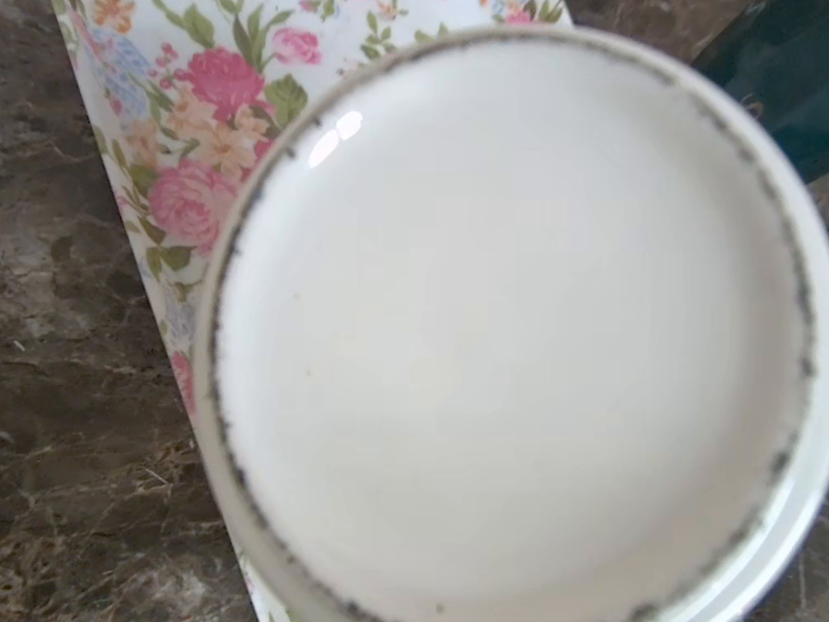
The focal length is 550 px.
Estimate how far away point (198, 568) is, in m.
0.173
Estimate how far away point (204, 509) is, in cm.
17.7
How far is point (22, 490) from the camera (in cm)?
15.9
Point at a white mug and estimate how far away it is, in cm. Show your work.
Location: (520, 344)
Edge pixels: (276, 591), (769, 138)
Apparent span = √((769 − 276)² + (591 − 138)²) = 670 px
Physical span ≈ 6.8 cm
Distance = focal length × physical span / apparent span = 550 × 6.8 / 670 = 5.6 cm
